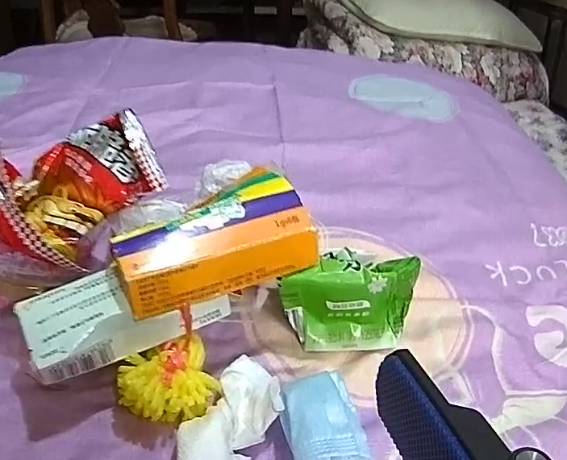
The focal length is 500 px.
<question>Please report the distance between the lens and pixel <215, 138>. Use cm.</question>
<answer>Roughly 49.4 centimeters.</answer>
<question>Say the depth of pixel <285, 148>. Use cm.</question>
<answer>Roughly 48.7 centimeters.</answer>
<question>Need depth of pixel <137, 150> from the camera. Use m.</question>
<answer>Roughly 0.268 meters.</answer>
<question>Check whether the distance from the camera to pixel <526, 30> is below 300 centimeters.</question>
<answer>Yes.</answer>
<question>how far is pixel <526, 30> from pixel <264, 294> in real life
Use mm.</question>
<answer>Roughly 1555 millimeters.</answer>
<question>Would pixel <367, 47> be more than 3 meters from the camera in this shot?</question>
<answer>No.</answer>
